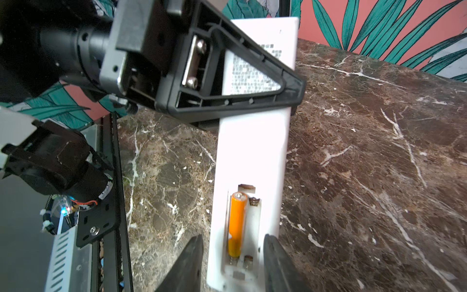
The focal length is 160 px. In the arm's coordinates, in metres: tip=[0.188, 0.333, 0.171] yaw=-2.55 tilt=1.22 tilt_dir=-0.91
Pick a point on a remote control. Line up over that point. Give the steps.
Remote control: pixel (252, 146)
Spot straight below the gripper: (236, 255)
Offset right in the image: about 0.019 m
Offset up in the image: about 0.050 m
Image right, in the arm's axes = (cos(yaw), sin(yaw)) = (cos(-2.55), sin(-2.55)) = (-0.830, -0.558)
Image up, in the arm's axes = (-sin(yaw), cos(yaw)) = (0.558, -0.830)
Move = offset right * image right + offset up * image up = 0.019 * (-0.830, -0.558) + 0.050 * (0.558, -0.830) = (0.012, -0.052) m
Target = tip + move = (0.188, 0.333) + (0.012, -0.052) = (0.200, 0.281) m
Length of the move = sqrt(0.012^2 + (-0.052)^2) = 0.053 m
Already lined up (within 0.02 m)? 0.053 >= 0.02, so no
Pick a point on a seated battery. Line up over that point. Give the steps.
Seated battery: pixel (237, 222)
Spot straight below the gripper: (236, 255)
Offset right in the image: about 0.004 m
Offset up in the image: about 0.014 m
Image right, in the arm's axes = (cos(yaw), sin(yaw)) = (cos(-2.55), sin(-2.55)) = (-0.830, -0.558)
Image up, in the arm's axes = (-sin(yaw), cos(yaw)) = (0.558, -0.830)
Move = offset right * image right + offset up * image up = 0.004 * (-0.830, -0.558) + 0.014 * (0.558, -0.830) = (0.004, -0.014) m
Target = tip + move = (0.188, 0.333) + (0.004, -0.014) = (0.192, 0.319) m
Length of the move = sqrt(0.004^2 + (-0.014)^2) = 0.015 m
Already lined up (within 0.02 m)? 0.015 < 0.02, so yes
